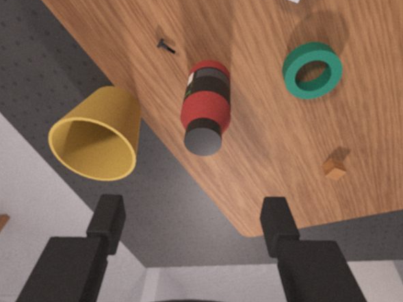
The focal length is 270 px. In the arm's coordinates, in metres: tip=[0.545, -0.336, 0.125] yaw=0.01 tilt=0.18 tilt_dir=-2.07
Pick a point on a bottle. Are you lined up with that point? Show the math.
Bottle: pixel (206, 107)
Going straight down, the gripper lands at: (211, 46)
Gap right in the picture ~ 0.001 m
Gap up in the picture ~ -0.018 m
Picture right, in the arm's axes = (cos(yaw), sin(yaw)) = (cos(0.01), sin(0.01)) = (1.000, 0.010)
Picture up, in the arm's axes = (-sin(yaw), cos(yaw)) = (-0.010, 1.000)
Move = gap right * picture right + gap up * picture up = 0.001 * (1.000, 0.010) + (-0.018) * (-0.010, 1.000) = (0.001, -0.018) m
New position = tip + move = (0.545, -0.336) + (0.001, -0.018) = (0.546, -0.354) m
Length of the move = sqrt(0.001**2 + (-0.018)**2) = 0.018 m
Lined up (within 0.02 m)? 0.018 < 0.02, so yes
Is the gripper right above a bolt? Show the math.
Bolt: pixel (165, 46)
Going straight down, the gripper lands at: (211, 46)
Gap right in the picture ~ -0.044 m
Gap up in the picture ~ 0.001 m
Picture right, in the arm's axes = (cos(yaw), sin(yaw)) = (cos(0.01), sin(0.01)) = (1.000, 0.010)
Picture up, in the arm's axes = (-sin(yaw), cos(yaw)) = (-0.010, 1.000)
Move = gap right * picture right + gap up * picture up = -0.044 * (1.000, 0.010) + 0.001 * (-0.010, 1.000) = (-0.044, 0.001) m
New position = tip + move = (0.545, -0.336) + (-0.044, 0.001) = (0.501, -0.335) m
Length of the move = sqrt((-0.044)**2 + 0.001**2) = 0.044 m
Lined up (within 0.02 m)? 0.044 >= 0.02, so no
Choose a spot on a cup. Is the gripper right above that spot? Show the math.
Cup: pixel (96, 140)
Going straight down, the gripper lands at: (211, 46)
Gap right in the picture ~ -0.130 m
Gap up in the picture ~ -0.107 m
Picture right, in the arm's axes = (cos(yaw), sin(yaw)) = (cos(0.01), sin(0.01)) = (1.000, 0.010)
Picture up, in the arm's axes = (-sin(yaw), cos(yaw)) = (-0.010, 1.000)
Move = gap right * picture right + gap up * picture up = -0.130 * (1.000, 0.010) + (-0.107) * (-0.010, 1.000) = (-0.129, -0.108) m
New position = tip + move = (0.545, -0.336) + (-0.129, -0.108) = (0.416, -0.444) m
Length of the move = sqrt((-0.129)**2 + (-0.108)**2) = 0.168 m
Lined up (within 0.02 m)? 0.168 >= 0.02, so no
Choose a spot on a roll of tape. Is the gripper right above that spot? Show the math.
Roll of tape: pixel (320, 81)
Going straight down, the gripper lands at: (211, 46)
Gap right in the picture ~ 0.109 m
Gap up in the picture ~ -0.027 m
Picture right, in the arm's axes = (cos(yaw), sin(yaw)) = (cos(0.01), sin(0.01)) = (1.000, 0.010)
Picture up, in the arm's axes = (-sin(yaw), cos(yaw)) = (-0.010, 1.000)
Move = gap right * picture right + gap up * picture up = 0.109 * (1.000, 0.010) + (-0.027) * (-0.010, 1.000) = (0.109, -0.026) m
New position = tip + move = (0.545, -0.336) + (0.109, -0.026) = (0.654, -0.362) m
Length of the move = sqrt(0.109**2 + (-0.026)**2) = 0.112 m
Lined up (within 0.02 m)? 0.112 >= 0.02, so no
